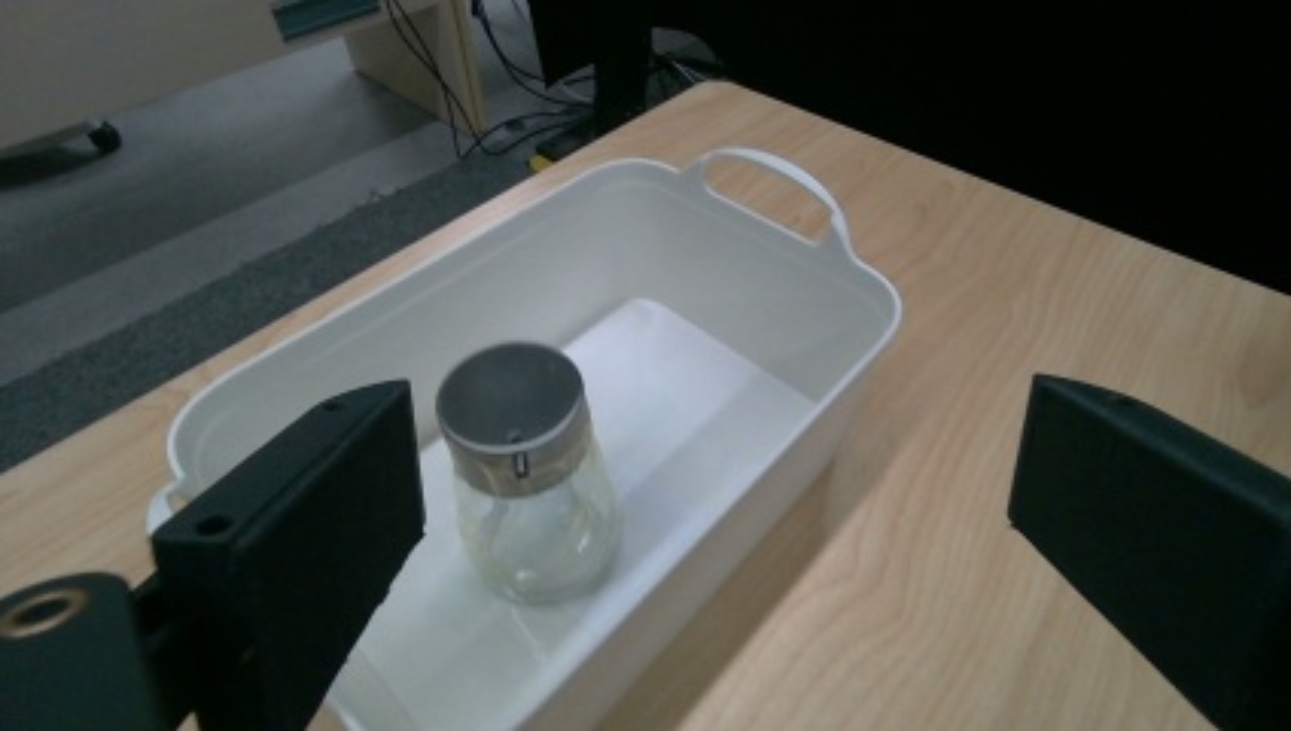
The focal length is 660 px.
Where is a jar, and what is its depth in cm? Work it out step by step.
Pixel: (534, 491)
Edges: (454, 487), (598, 460)
Size in the image = √((598 − 454)² + (487 − 460)²) = 147 px
Real size ≈ 5.2 cm
Distance from the camera = focal length × real size / size in the image = 660 × 5.2 / 147 = 23.3 cm
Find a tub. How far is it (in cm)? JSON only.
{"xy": [854, 324], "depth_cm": 30.9}
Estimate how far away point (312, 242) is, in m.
1.467
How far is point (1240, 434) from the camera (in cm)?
34.8
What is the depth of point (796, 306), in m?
0.331
